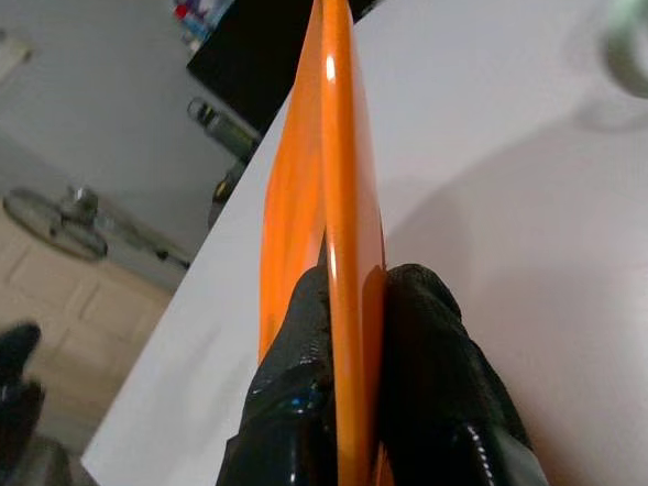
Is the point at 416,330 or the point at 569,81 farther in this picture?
the point at 569,81

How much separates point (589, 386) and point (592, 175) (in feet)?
0.32

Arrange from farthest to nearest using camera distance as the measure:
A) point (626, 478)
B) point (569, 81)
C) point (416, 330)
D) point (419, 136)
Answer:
point (419, 136) > point (569, 81) > point (626, 478) > point (416, 330)

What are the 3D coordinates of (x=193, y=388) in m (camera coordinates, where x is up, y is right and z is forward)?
(-0.131, -0.118, 0.406)

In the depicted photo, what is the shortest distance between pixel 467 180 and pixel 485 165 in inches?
0.53

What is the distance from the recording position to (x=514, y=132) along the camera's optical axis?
25.6 centimetres

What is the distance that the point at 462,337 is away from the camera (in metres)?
0.07

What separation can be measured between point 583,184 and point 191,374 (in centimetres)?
36.2

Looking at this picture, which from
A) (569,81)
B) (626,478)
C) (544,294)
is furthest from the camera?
(569,81)

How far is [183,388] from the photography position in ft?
1.39

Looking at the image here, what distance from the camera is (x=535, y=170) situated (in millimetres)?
228

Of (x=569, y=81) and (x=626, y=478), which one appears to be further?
(x=569, y=81)

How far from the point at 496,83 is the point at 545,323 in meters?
0.18

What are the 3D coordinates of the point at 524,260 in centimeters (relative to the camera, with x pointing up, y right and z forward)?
(-0.8, 9.1, 20.3)

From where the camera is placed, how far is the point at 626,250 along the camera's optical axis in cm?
17.0

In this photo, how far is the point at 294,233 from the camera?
0.646 feet

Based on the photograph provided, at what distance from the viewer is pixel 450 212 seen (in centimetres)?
25.9

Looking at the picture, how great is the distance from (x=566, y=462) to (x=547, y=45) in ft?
0.79

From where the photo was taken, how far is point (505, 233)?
0.22m

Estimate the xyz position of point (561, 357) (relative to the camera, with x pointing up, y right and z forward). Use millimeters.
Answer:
(-42, 88, 165)

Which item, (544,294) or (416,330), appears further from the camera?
(544,294)

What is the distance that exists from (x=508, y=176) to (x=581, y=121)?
0.04m

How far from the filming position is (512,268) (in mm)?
205
